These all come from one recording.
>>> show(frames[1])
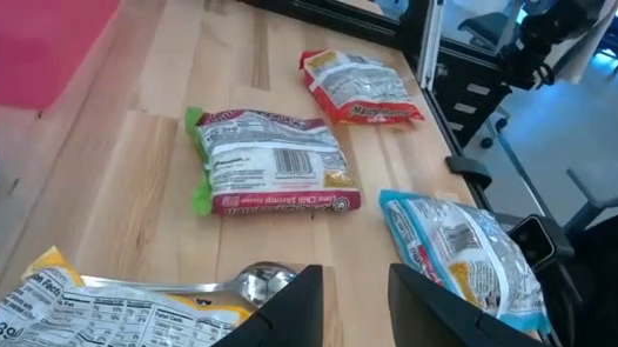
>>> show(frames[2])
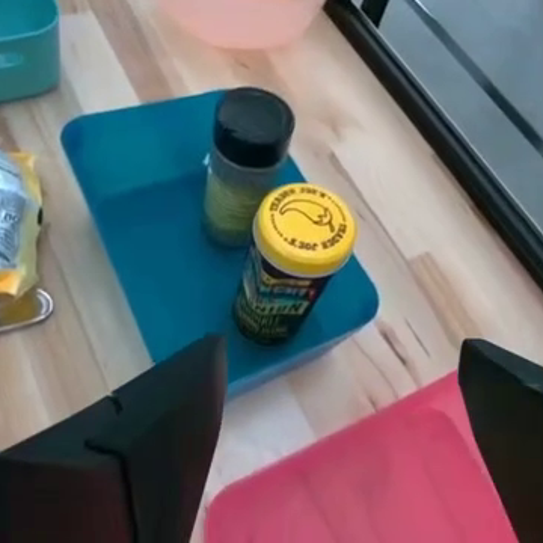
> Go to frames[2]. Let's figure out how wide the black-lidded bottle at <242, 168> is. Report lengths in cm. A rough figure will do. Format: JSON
{"value_cm": 4}
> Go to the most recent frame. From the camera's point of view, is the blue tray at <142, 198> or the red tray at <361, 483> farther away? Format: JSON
{"value": "blue tray"}
